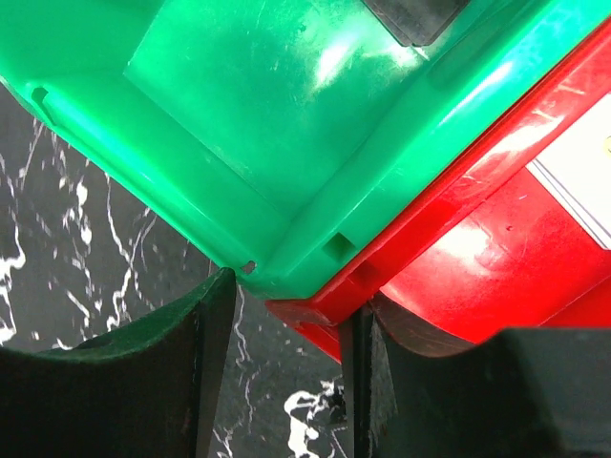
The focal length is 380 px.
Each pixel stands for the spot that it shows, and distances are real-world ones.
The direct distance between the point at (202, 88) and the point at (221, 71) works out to 1.1 cm.
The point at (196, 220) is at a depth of 13.7 cm.
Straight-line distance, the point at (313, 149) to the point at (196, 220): 5.8 cm.
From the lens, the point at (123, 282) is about 20.1 cm away.
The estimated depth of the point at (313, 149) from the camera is 16.1 cm.
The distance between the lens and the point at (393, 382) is 6.9 cm.
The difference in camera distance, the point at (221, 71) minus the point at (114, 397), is 10.0 cm.
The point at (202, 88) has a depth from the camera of 15.6 cm.
